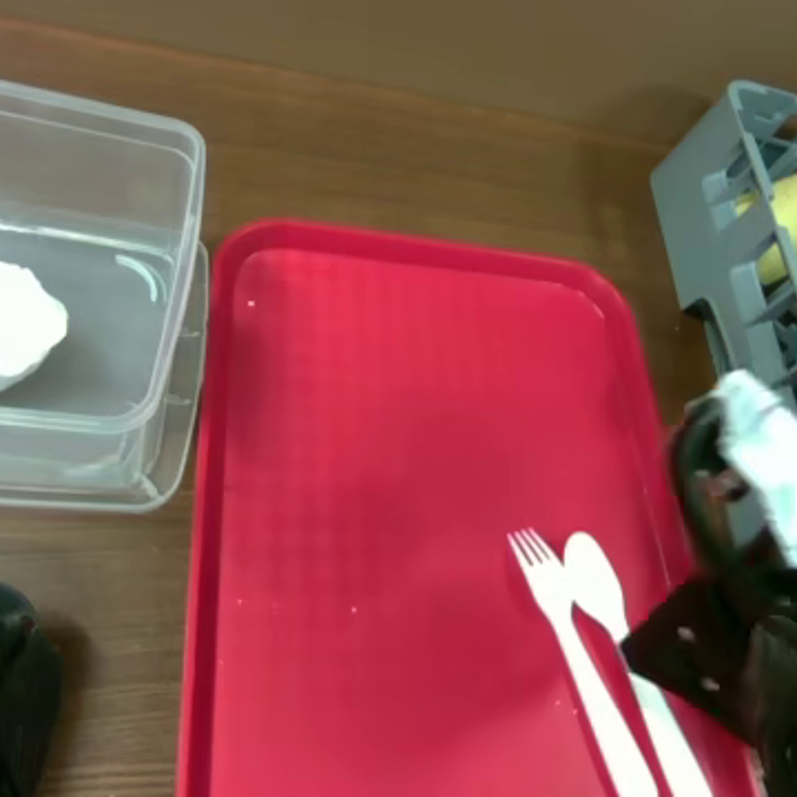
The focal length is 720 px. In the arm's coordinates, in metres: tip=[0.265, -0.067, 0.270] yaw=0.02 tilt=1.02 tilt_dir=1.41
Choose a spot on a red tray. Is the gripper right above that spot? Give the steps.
Red tray: at (428, 421)
Going straight down, the gripper lands at: (230, 773)
Error right in the picture: about 0.098 m
Error up in the picture: about 0.199 m
Picture right, in the arm's axes = (cos(yaw), sin(yaw)) = (cos(0.02), sin(0.02)) = (1.000, 0.020)
Picture up, in the arm's axes = (-sin(yaw), cos(yaw)) = (-0.020, 1.000)
Move = error right * picture right + error up * picture up = 0.098 * (1.000, 0.020) + 0.199 * (-0.020, 1.000) = (0.094, 0.201) m
New position = tip + move = (0.265, -0.067) + (0.094, 0.201) = (0.359, 0.134) m
Length of the move = sqrt(0.094^2 + 0.201^2) = 0.222 m
Lined up (within 0.02 m)? 0.222 >= 0.02, so no
